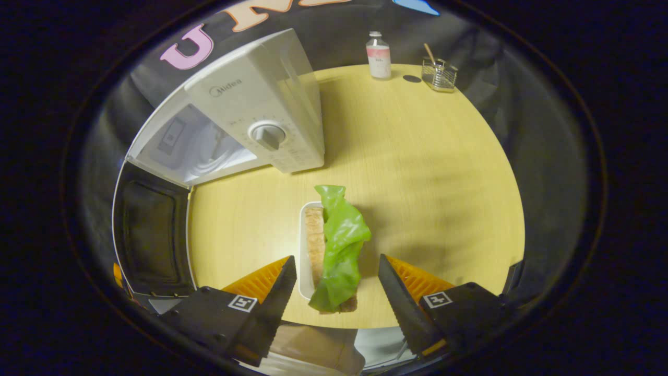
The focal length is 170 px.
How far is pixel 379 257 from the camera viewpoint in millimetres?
225

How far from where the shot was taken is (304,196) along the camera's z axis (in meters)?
0.28

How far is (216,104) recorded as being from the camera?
11.2 cm

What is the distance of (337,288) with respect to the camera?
10.9 cm

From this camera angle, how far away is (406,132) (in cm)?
28.2

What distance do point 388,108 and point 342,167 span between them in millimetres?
191

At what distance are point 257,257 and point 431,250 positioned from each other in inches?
11.65

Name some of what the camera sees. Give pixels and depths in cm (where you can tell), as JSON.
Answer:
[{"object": "small white tray", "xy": [302, 245], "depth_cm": 22.5}, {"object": "clear glass", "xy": [439, 73]}, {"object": "wooden bench", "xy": [428, 172], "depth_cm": 25.0}, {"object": "small bottle", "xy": [379, 55]}, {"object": "white microwave oven", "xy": [260, 114], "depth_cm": 14.4}]

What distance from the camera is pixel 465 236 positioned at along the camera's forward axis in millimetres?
201

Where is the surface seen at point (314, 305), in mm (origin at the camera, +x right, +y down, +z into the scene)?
(-16, 102, 104)

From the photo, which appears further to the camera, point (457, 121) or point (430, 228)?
point (457, 121)

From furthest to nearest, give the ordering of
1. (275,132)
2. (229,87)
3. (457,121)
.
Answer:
(457,121), (275,132), (229,87)

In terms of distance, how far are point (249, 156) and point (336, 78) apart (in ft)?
1.20

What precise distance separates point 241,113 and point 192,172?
1.076 ft

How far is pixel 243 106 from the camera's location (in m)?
0.13

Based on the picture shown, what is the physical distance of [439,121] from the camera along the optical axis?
0.903 ft

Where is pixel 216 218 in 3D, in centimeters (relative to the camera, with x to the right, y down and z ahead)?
(-27.3, 6.7, 31.1)

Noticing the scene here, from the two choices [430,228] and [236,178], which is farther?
[236,178]
